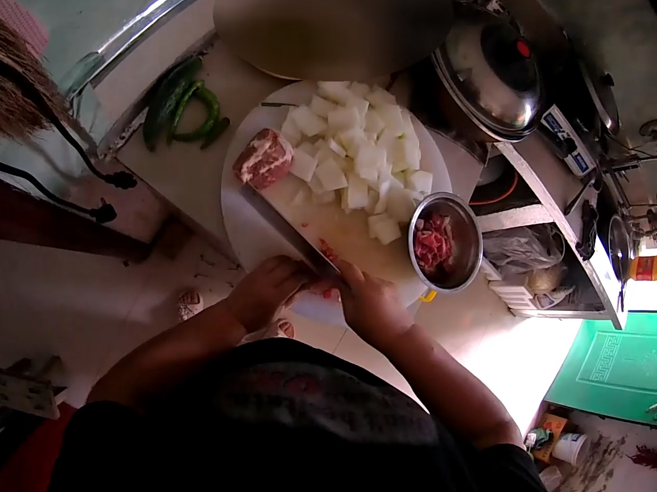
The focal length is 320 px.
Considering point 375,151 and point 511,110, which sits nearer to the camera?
point 375,151

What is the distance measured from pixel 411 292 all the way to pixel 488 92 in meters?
0.44

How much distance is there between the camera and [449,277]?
1.746ft

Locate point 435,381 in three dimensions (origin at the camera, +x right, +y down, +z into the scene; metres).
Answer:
(0.117, 0.150, 0.312)

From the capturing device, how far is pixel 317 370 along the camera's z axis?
1.007ft

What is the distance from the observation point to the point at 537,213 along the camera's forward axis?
3.074 feet

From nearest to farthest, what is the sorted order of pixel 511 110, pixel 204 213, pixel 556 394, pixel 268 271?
pixel 268 271
pixel 204 213
pixel 511 110
pixel 556 394

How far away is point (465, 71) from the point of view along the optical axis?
0.52 m

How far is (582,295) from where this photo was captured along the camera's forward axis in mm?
1239

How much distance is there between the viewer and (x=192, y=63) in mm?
402

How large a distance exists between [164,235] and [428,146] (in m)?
0.95

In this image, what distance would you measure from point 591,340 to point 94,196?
2.79 meters

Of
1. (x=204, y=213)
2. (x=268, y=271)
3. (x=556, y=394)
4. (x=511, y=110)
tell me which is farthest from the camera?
(x=556, y=394)

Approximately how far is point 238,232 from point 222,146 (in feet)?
0.45

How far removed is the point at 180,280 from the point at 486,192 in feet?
3.98

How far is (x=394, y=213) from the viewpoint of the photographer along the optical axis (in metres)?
0.50

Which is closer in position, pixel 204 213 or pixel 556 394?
pixel 204 213

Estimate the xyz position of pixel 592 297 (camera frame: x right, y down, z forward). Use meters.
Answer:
(1.364, 0.269, 1.205)

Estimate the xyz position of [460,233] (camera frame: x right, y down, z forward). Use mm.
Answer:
(243, -23, 550)

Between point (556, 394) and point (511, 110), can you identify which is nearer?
point (511, 110)

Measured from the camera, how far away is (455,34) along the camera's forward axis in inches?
19.39

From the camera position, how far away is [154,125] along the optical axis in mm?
391

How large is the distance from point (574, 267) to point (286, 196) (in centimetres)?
153.2
